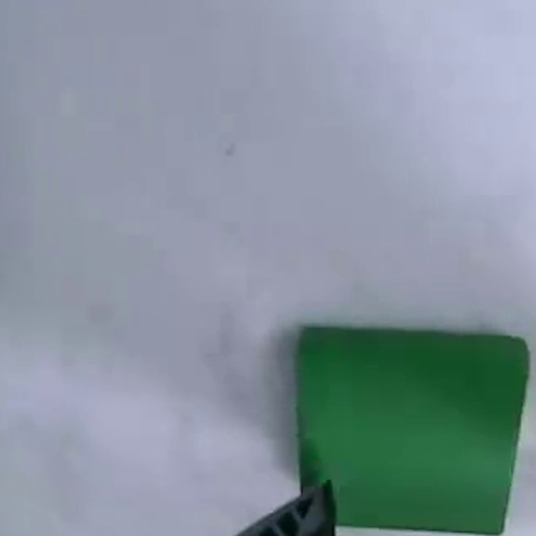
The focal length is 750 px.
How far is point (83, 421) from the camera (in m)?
0.134
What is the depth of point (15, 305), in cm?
12.3
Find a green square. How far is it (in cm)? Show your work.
Position in the image: (411, 425)
Opposite edges: (297, 423), (518, 436)
Span in the image = sqrt((518 - 297)^2 + (436 - 423)^2) = 221 px
Real span ≈ 3.6 cm
Distance = focal length * real span / span in the image = 750 * 3.6 / 221 = 12.2 cm
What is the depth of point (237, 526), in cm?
14.4
